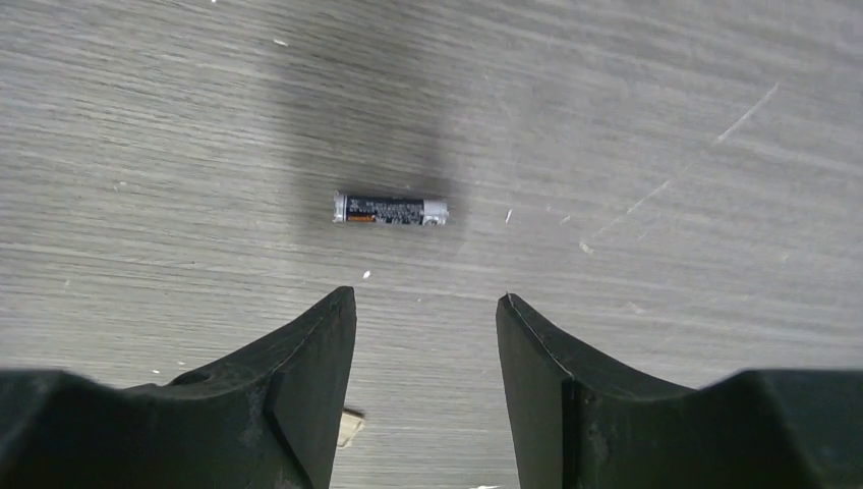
* **claw tip to the slim dark battery at column 357, row 209 distance:** 41 mm.
